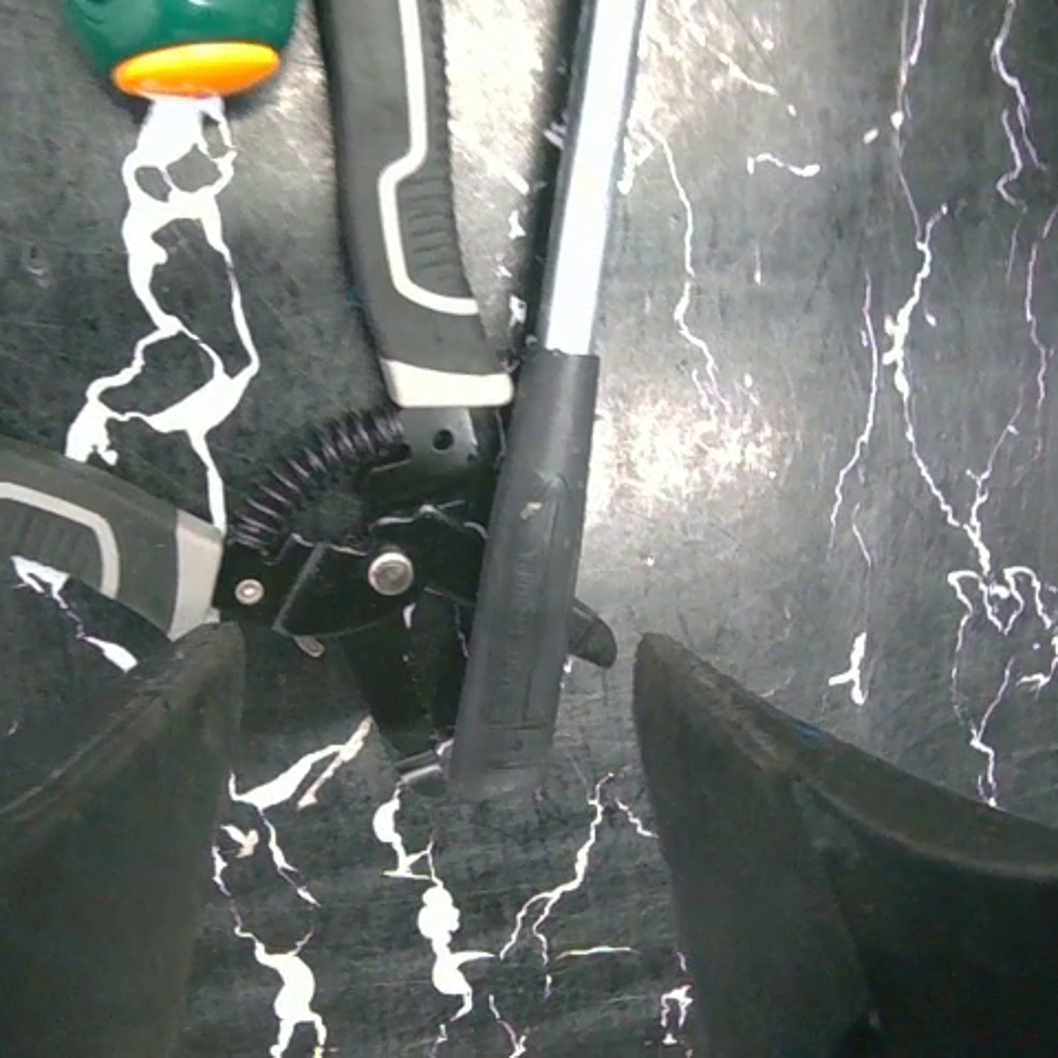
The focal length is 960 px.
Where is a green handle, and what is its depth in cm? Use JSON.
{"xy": [170, 45], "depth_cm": 11.9}
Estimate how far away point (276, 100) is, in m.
0.147
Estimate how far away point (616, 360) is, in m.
0.170
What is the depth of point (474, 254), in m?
0.160
